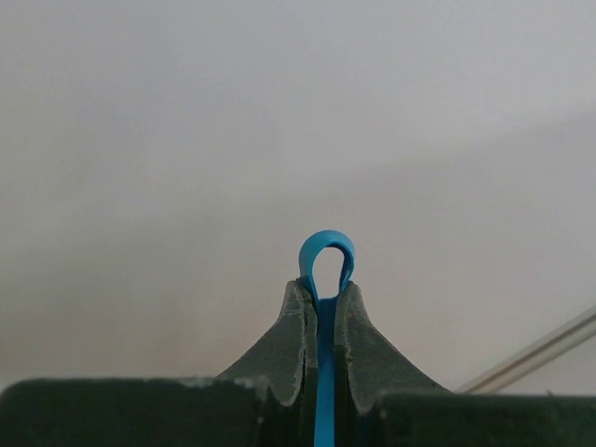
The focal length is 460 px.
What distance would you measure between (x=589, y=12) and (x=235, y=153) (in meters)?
0.252

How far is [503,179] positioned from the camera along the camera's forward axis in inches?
15.37

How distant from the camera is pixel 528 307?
58.3 centimetres

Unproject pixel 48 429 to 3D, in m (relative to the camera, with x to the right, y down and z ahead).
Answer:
(-0.017, 0.014, 0.032)

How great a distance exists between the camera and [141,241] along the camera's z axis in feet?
1.163

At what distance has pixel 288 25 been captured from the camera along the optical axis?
10.29 inches

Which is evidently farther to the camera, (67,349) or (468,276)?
(468,276)

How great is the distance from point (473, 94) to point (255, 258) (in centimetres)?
21.5

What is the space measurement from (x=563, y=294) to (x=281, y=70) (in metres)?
0.508

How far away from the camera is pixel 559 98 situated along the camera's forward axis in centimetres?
33.8

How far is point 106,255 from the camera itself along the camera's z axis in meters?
0.359

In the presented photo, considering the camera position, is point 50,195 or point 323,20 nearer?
point 323,20

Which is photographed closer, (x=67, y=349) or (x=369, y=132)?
(x=369, y=132)

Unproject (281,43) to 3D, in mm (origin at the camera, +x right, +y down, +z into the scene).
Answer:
(-9, -103, 268)

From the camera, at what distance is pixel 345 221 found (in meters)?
0.386

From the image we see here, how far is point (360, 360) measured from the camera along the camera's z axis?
0.084 metres

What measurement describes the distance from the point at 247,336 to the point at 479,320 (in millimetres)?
306

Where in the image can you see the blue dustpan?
[327,259]
